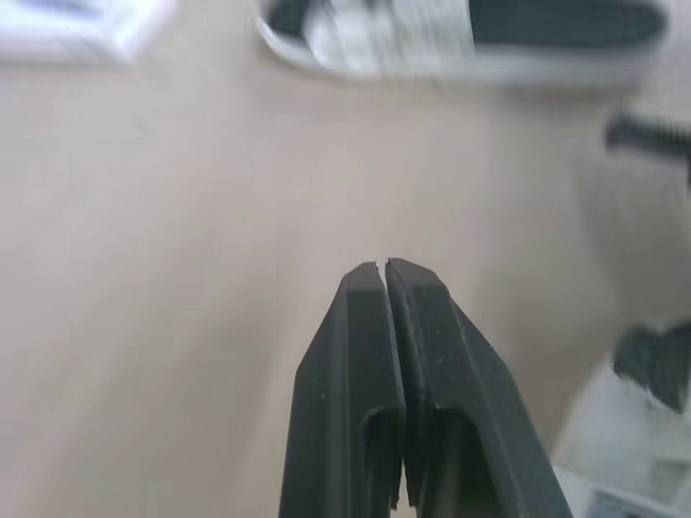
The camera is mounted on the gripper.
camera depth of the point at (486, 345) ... 2.6 inches.
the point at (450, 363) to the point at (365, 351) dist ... 0.5 inches.
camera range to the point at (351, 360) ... 2.5 inches.
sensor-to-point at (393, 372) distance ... 2.4 inches.
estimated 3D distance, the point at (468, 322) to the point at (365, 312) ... 0.7 inches.
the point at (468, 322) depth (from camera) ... 2.8 inches.
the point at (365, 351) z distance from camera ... 2.5 inches.
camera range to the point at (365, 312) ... 2.8 inches.
